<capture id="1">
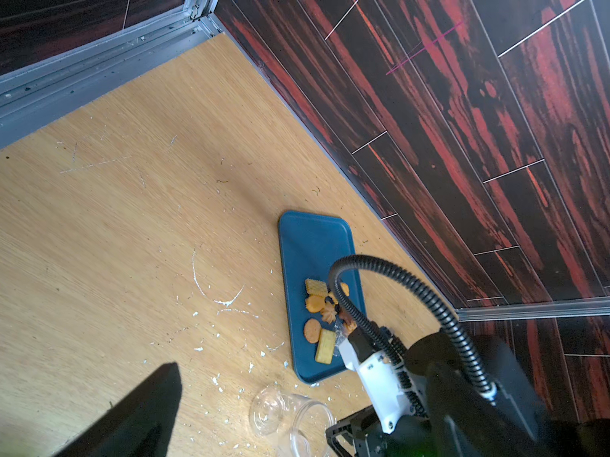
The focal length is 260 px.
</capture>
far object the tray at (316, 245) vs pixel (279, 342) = the tray at (316, 245)
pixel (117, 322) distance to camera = 0.309 meters
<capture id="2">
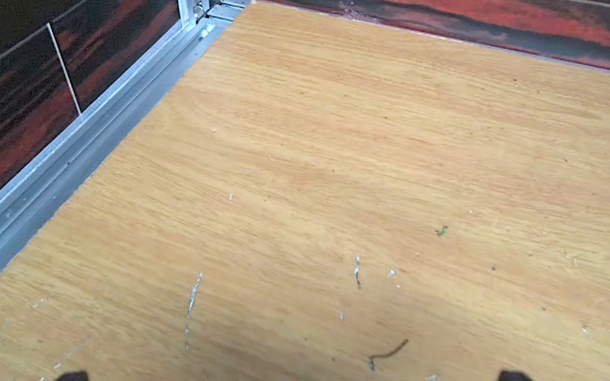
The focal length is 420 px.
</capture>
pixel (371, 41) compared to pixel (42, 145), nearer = pixel (42, 145)
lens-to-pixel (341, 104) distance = 0.319 meters
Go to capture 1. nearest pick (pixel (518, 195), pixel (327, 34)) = pixel (327, 34)
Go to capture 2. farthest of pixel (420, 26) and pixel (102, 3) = pixel (420, 26)
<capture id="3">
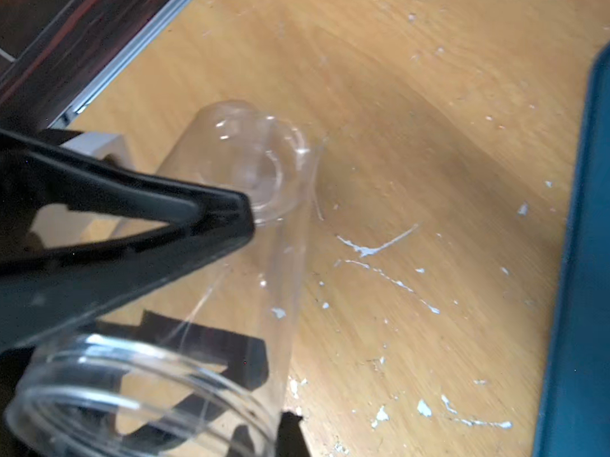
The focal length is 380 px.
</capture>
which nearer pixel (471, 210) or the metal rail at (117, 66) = pixel (471, 210)
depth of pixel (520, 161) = 0.261 meters
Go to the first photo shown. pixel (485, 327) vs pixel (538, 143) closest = pixel (538, 143)
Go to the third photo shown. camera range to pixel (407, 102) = 0.293 meters
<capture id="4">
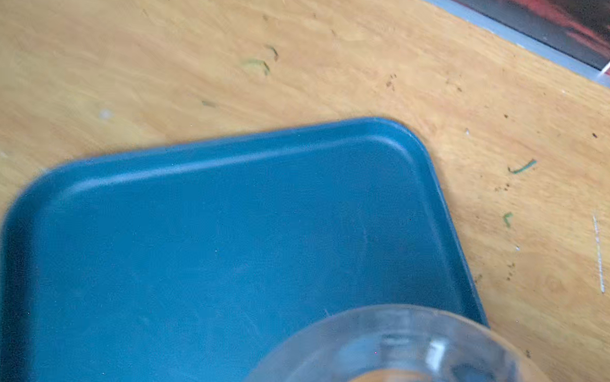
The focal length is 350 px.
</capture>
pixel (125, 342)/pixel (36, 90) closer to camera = pixel (125, 342)
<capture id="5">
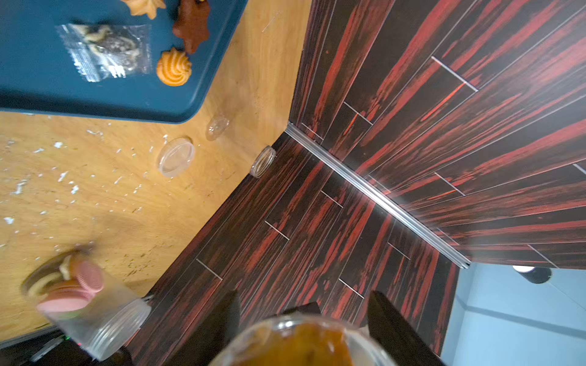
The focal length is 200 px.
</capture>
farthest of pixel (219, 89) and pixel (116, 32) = pixel (219, 89)
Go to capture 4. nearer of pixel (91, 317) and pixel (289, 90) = pixel (91, 317)
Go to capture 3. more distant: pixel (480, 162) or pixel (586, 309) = pixel (480, 162)
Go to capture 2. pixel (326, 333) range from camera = 0.203 meters
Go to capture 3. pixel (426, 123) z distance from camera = 0.285 meters
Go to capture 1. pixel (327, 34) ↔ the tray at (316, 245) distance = 0.406 meters
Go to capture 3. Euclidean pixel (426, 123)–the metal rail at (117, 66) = 0.349 meters
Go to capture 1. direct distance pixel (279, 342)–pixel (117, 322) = 0.245 meters
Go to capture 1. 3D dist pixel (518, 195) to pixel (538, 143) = 0.131 meters
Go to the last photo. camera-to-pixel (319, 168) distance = 0.868 meters
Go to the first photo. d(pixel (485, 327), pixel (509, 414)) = 0.926 meters
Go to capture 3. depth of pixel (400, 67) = 0.302 meters
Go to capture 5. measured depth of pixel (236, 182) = 0.708 meters
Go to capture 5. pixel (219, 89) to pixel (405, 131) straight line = 0.485 meters
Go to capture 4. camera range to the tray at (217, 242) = 0.207 meters
